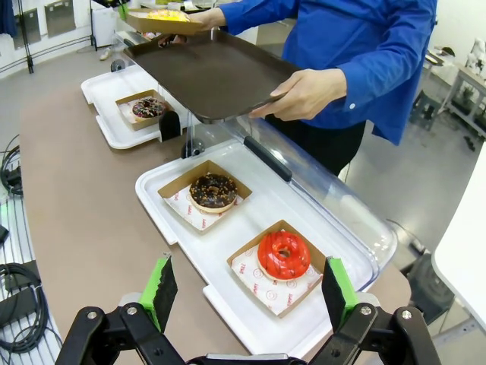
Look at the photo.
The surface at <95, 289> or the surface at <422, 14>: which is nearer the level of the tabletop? the surface at <95, 289>
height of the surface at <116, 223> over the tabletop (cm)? 0.0 centimetres
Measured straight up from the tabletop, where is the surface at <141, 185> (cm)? 2.5 centimetres
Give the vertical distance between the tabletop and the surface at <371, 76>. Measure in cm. 27.5 centimetres
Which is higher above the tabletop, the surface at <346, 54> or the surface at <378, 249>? the surface at <346, 54>
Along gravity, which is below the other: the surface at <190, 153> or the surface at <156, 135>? the surface at <156, 135>
